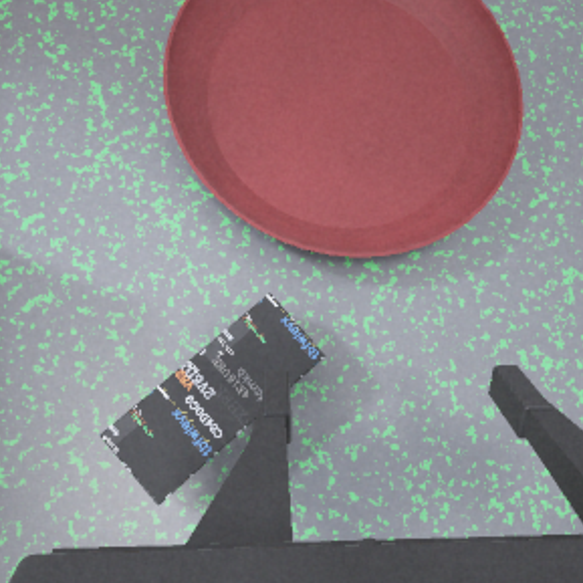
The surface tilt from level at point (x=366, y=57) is 0°.
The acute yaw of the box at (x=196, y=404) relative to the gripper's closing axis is 40°.
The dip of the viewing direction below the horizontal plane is 74°.
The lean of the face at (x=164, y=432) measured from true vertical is 90°.
